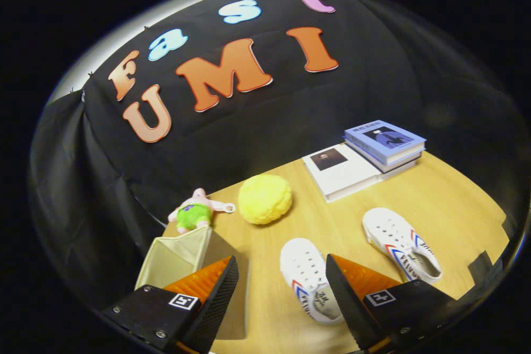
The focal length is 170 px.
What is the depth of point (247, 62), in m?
0.51
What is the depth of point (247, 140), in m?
0.73
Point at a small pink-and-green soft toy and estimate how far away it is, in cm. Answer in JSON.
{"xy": [192, 216], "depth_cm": 52.4}
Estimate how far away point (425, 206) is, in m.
0.32
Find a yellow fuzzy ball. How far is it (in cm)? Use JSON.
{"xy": [265, 194], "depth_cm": 43.5}
